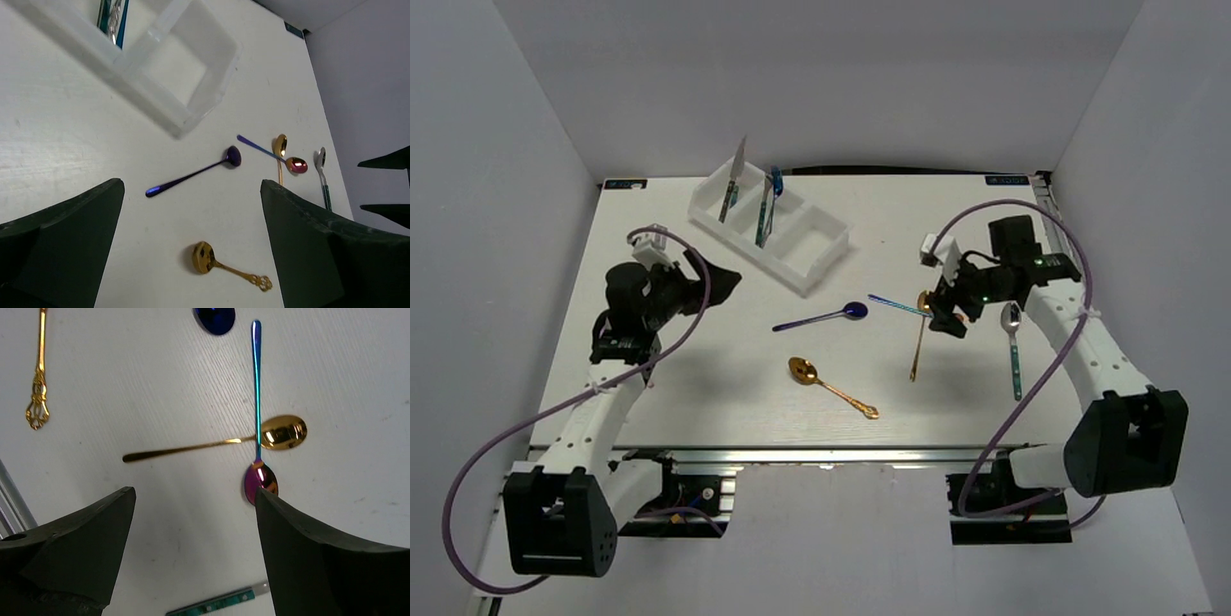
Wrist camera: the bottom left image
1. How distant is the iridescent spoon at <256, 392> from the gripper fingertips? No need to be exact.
18 cm
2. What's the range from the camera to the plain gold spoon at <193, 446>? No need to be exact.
29 cm
